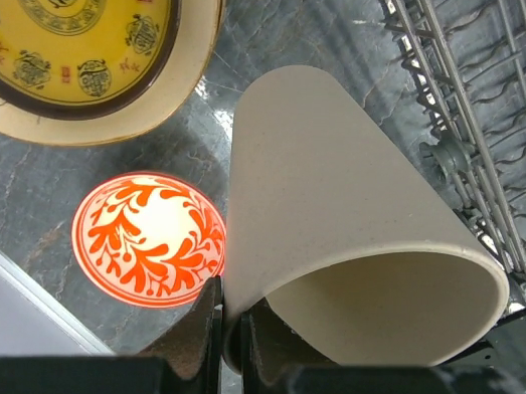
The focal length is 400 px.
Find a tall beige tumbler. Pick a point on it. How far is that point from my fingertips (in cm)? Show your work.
Where the fingertips would meet: pixel (233, 283), depth ≈ 14.9 cm
Tall beige tumbler: pixel (356, 252), depth ≈ 9.1 cm
Ahead = object depth - fingertip depth = 9.1 - 14.9 = -5.8 cm
Right of the fingertips ≈ 2.9 cm
Down from the fingertips ≈ -1.4 cm
Straight-line distance = sqrt(ahead^2 + right^2 + down^2) = sqrt((-5.8)^2 + 2.9^2 + (-1.4)^2) = 6.6 cm
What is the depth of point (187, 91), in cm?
25.5
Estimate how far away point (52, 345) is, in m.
0.423
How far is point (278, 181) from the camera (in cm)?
12.4
